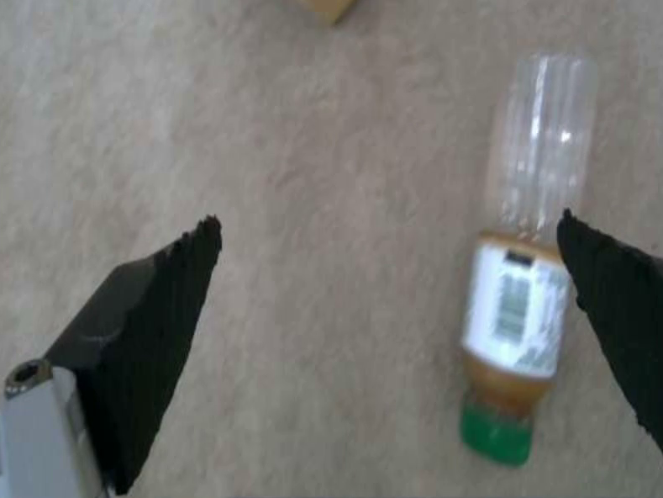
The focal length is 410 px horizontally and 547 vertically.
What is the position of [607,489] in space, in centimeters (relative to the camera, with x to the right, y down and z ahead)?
(16.5, 10.7, 23.6)

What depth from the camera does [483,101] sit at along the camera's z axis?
0.273 metres

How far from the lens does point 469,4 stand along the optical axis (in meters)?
0.279

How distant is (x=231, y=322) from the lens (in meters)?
0.355

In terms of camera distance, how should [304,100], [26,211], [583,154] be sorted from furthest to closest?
[26,211]
[304,100]
[583,154]

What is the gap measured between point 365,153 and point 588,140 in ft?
0.484

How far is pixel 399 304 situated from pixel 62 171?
386 mm

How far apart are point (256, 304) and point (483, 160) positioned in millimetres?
197

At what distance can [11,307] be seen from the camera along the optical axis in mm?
479

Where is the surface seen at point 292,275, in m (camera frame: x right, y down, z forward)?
(-0.031, 0.016, 0.331)

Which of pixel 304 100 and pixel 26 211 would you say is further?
pixel 26 211

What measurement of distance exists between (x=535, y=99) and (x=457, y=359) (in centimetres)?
13.6

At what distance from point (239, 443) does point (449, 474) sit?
17.1cm

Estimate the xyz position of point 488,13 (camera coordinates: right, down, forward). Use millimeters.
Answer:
(109, -122, 273)

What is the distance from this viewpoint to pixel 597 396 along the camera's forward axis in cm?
24.0

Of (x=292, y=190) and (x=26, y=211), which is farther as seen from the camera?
(x=26, y=211)

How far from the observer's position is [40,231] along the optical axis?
465 millimetres

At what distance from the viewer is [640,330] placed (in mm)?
87

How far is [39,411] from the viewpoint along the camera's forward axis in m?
0.068

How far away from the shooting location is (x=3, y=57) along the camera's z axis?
0.509m

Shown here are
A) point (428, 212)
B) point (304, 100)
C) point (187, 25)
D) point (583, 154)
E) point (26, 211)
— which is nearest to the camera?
point (583, 154)

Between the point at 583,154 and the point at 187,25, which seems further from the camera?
the point at 187,25

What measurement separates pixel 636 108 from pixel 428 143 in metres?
0.127
